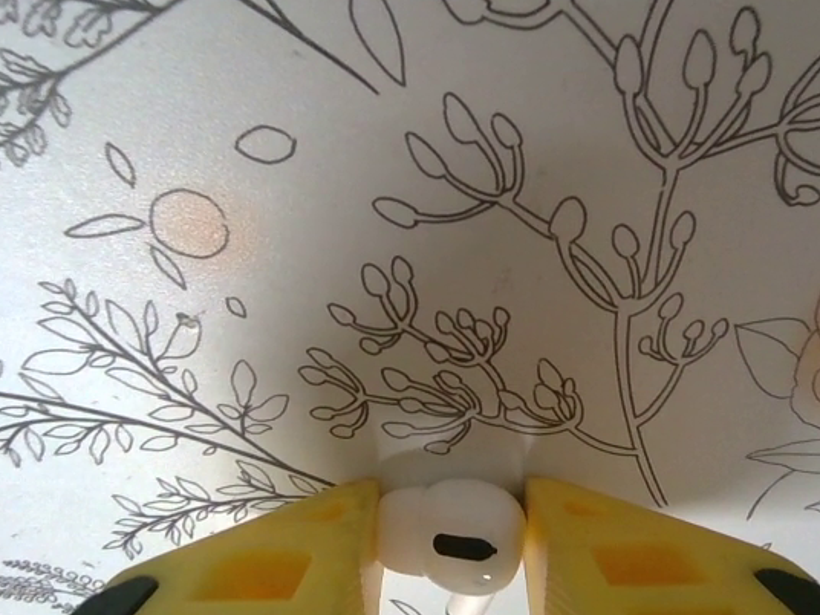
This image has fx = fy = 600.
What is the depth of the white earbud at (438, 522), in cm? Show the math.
Real span ≈ 2.1 cm
Edges: (399, 490), (510, 581)
Span in pixels = sqrt((510 - 399)^2 + (581 - 490)^2) = 144 px
Distance from the camera = focal length * real span / span in pixels = 600 * 2.1 / 144 = 8.8 cm
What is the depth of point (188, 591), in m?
0.061
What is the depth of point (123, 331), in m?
0.076
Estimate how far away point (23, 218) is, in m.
0.068
